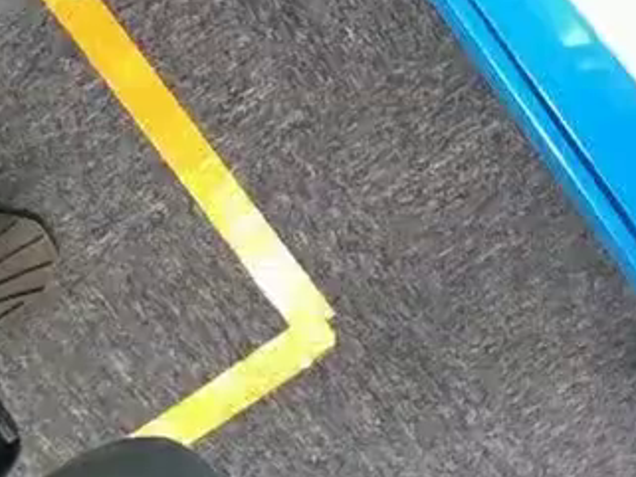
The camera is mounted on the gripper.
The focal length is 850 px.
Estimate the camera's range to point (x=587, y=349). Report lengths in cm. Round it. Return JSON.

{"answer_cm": 88}

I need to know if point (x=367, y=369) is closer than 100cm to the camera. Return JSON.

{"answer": true}

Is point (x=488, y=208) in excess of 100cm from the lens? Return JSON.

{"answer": false}

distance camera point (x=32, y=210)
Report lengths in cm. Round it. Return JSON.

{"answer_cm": 78}

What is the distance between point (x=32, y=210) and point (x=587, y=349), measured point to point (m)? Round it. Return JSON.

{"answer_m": 0.55}

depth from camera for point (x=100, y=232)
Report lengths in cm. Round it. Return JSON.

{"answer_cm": 79}

